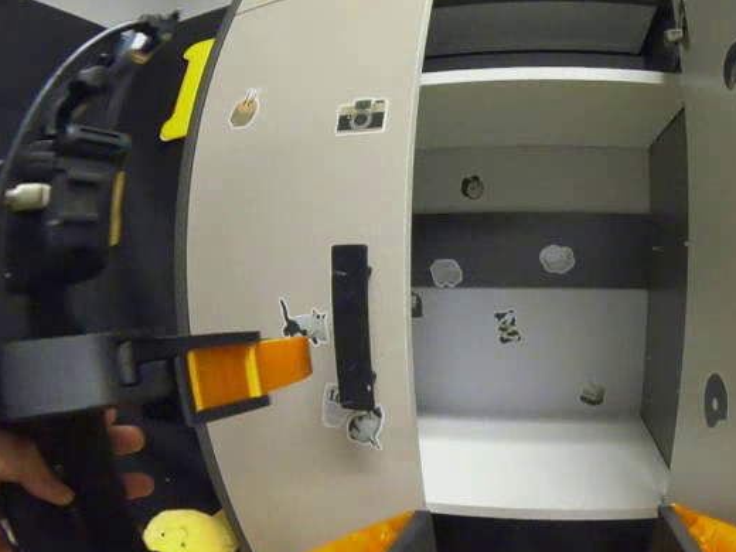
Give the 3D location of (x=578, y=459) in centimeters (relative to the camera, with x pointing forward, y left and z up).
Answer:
(43.5, -22.6, -24.0)

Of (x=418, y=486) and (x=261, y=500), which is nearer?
(x=418, y=486)

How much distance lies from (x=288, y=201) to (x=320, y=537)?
39.8 cm

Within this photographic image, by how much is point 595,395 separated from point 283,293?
466 mm

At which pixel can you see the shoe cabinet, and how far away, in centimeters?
(539,220), 59.6 centimeters

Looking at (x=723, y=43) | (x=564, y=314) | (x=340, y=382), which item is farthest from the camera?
(x=564, y=314)

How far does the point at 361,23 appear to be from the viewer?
1.270 feet

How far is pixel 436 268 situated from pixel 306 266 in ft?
0.998

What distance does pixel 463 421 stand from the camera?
612 mm

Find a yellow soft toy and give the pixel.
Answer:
(191, 544)

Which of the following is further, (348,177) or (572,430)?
(572,430)

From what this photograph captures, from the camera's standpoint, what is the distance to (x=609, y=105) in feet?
1.319

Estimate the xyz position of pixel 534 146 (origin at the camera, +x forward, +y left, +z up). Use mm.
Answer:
(593, -223, 215)

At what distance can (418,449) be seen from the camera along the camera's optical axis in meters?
0.371

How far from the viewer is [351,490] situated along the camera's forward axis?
1.330ft

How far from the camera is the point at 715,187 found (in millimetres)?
231

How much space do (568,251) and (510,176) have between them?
14.9cm

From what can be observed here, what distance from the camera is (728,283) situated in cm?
21.1

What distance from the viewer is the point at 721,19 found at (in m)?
0.186
